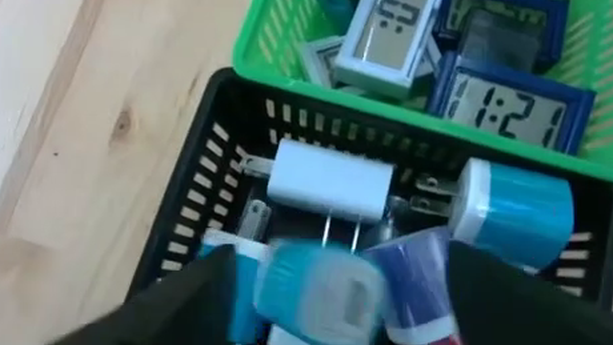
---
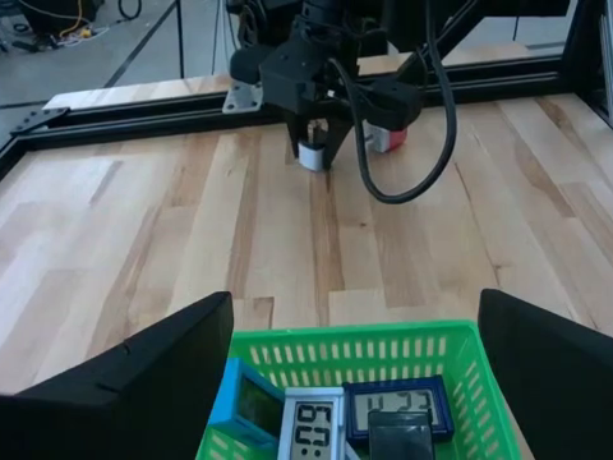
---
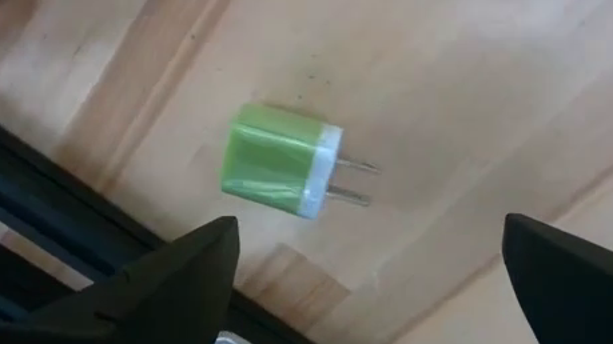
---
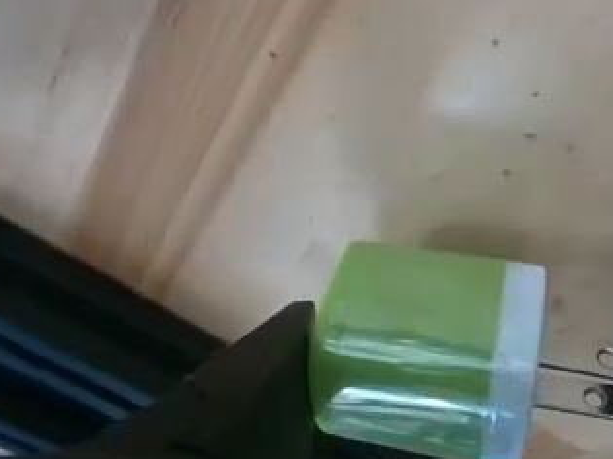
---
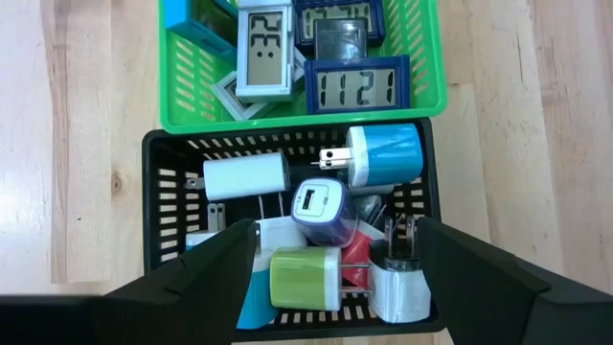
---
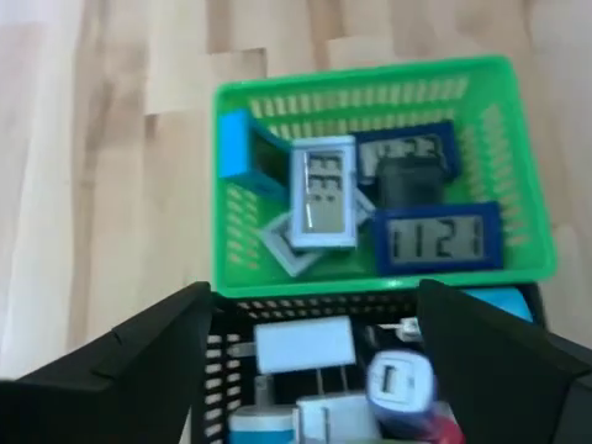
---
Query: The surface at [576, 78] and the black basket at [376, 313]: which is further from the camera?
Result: the surface at [576, 78]
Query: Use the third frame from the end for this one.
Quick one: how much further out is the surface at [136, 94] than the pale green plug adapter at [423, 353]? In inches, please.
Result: Depth difference is 1.1 inches.
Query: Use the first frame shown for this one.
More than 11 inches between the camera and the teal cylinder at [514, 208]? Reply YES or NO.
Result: NO
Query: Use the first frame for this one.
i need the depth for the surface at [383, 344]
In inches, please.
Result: Roughly 6.8 inches from the viewpoint.
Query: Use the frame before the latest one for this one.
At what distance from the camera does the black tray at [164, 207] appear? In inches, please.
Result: The black tray at [164, 207] sits about 7.0 inches away.
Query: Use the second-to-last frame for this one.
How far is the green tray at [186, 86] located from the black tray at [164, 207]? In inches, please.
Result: Around 2.8 inches, point to point.
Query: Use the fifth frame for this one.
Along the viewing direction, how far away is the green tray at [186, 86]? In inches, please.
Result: Maybe 7.2 inches.
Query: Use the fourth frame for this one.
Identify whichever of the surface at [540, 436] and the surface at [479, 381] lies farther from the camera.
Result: I'd go with the surface at [540, 436].
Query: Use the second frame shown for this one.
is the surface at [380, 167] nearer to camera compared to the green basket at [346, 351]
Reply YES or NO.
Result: NO
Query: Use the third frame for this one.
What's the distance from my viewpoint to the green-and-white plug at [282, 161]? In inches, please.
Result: 5.3 inches or so.
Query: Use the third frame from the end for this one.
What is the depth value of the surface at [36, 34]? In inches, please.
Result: 4.5 inches or so.
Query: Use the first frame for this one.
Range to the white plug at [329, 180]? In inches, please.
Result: Approximately 6.6 inches.
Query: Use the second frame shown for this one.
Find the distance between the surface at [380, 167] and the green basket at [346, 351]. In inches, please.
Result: ~9.6 inches
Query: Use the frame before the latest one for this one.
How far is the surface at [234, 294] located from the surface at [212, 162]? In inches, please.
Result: About 4.2 inches.
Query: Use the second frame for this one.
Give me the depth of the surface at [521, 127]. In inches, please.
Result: It's 18.1 inches away.
